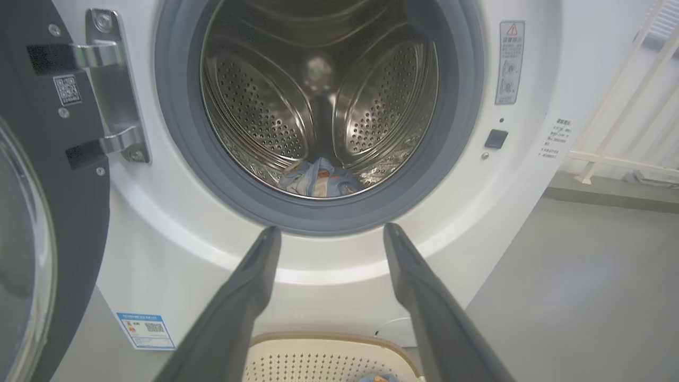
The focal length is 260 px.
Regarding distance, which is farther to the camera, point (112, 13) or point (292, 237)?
point (292, 237)

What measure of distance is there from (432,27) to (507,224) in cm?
26.9

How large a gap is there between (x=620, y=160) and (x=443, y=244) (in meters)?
1.614

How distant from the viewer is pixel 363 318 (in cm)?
42.2

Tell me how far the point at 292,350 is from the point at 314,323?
0.054 metres

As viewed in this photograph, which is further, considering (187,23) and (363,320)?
(363,320)

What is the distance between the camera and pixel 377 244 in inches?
14.33

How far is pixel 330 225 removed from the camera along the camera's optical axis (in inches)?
13.48

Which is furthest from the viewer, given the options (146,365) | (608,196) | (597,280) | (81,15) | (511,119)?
(608,196)

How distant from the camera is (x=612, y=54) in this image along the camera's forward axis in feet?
0.778

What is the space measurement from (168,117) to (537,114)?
37.8 cm

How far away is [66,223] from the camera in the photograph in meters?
0.194

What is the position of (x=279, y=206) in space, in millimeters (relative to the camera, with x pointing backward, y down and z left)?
(-341, 30, 79)

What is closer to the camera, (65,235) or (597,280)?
(65,235)

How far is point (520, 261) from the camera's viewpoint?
2.591 ft

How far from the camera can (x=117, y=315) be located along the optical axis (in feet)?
1.229

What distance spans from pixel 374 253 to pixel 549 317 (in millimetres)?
584

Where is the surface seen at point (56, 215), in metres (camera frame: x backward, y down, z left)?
(-0.185, 0.024, 0.216)

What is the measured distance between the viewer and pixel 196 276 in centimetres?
34.1

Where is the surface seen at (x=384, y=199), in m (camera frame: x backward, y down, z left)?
(-0.342, 0.021, -0.060)

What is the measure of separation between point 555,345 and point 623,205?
1.161 metres

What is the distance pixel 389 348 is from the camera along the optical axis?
0.378 meters

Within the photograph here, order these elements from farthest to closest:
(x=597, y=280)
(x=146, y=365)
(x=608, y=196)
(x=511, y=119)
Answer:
(x=608, y=196) → (x=597, y=280) → (x=146, y=365) → (x=511, y=119)
